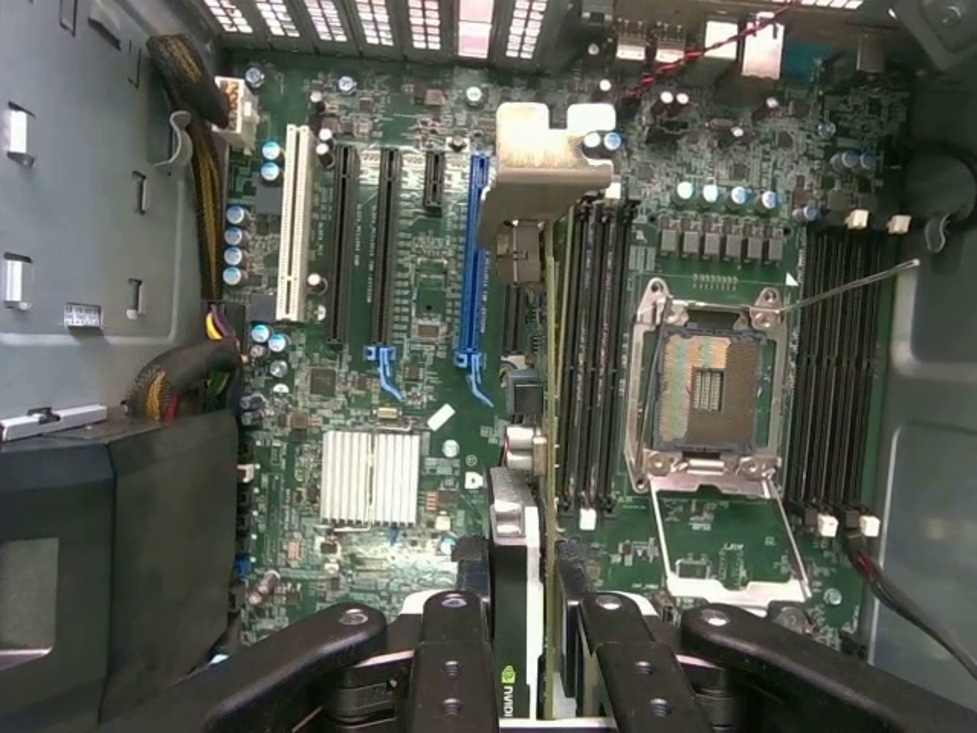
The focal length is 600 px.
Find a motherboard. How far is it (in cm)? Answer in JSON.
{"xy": [399, 359], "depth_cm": 28.2}
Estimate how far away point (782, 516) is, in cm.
26.6
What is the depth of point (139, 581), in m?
0.181
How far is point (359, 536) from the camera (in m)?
0.284
